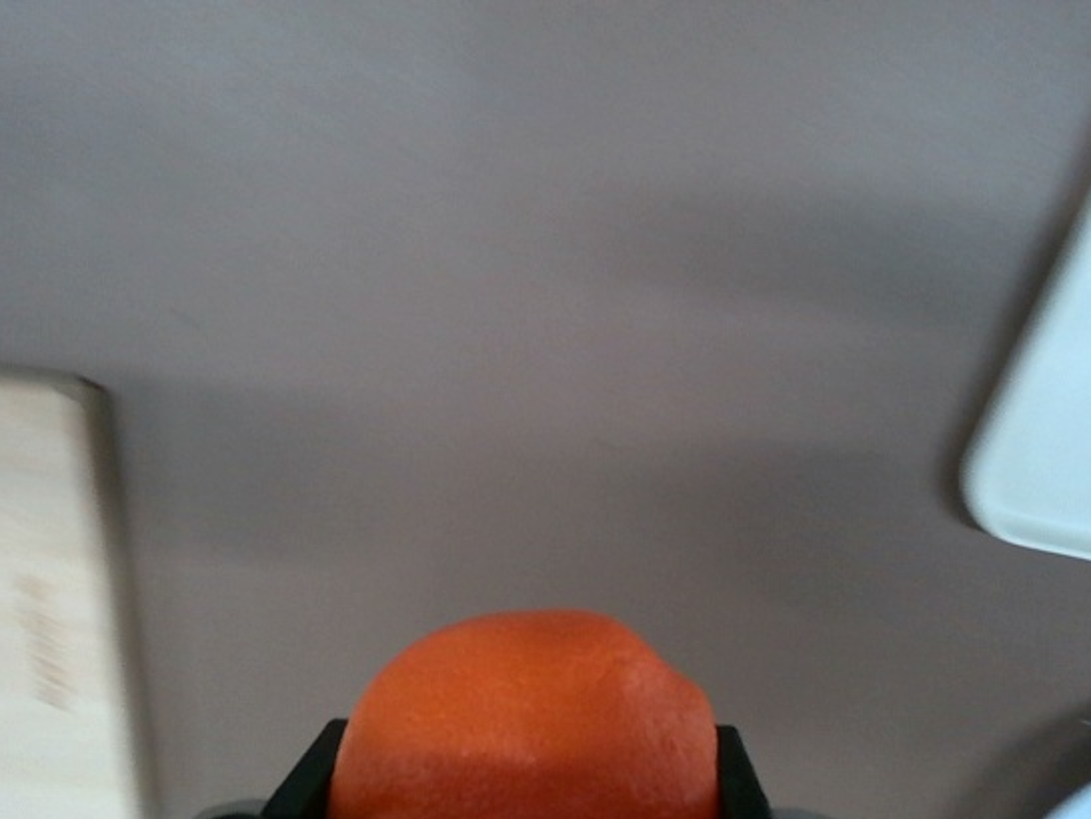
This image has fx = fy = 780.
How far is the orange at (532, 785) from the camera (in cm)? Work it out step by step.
True size ≈ 6.5 cm
Edge pixels: (331, 785), (715, 785)
Apparent size = 715 - 331 = 384 px
Distance from the camera = focal length × true size / apparent size = 780 × 6.5 / 384 = 13.2 cm
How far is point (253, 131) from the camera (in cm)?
26.5
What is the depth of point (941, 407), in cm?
31.6
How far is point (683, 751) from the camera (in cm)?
13.3
